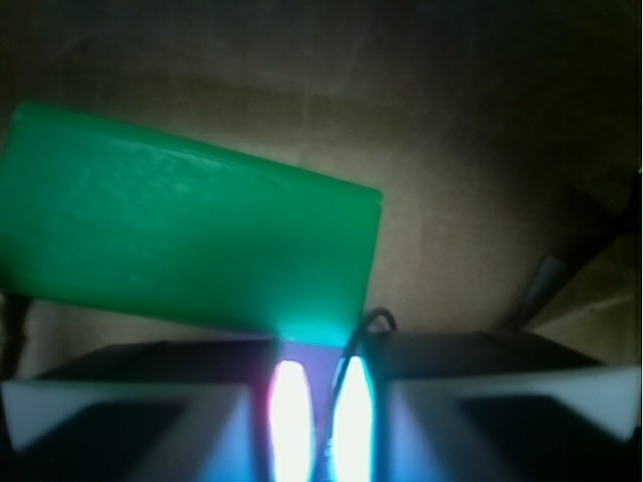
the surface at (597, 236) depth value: 3.3 in.
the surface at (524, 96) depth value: 2.7 in.
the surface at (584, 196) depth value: 3.2 in.
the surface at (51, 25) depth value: 2.0 in.
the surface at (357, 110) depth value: 2.7 in.
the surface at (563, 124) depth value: 2.9 in.
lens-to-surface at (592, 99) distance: 2.7 in.
